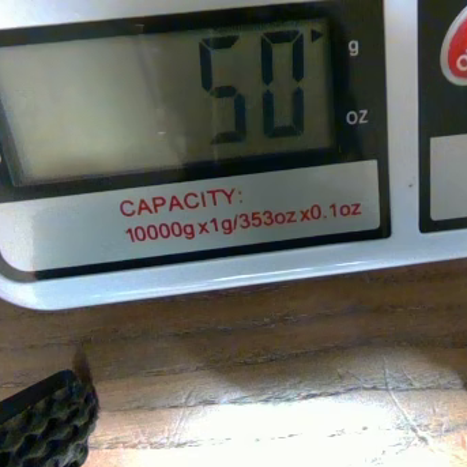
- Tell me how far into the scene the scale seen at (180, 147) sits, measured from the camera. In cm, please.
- roughly 7.1cm
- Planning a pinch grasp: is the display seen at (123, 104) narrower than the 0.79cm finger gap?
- no
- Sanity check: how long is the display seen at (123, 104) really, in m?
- roughly 0.051m
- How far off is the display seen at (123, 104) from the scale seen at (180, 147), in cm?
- roughly 1.1cm
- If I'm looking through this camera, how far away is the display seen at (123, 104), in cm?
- roughly 6.8cm
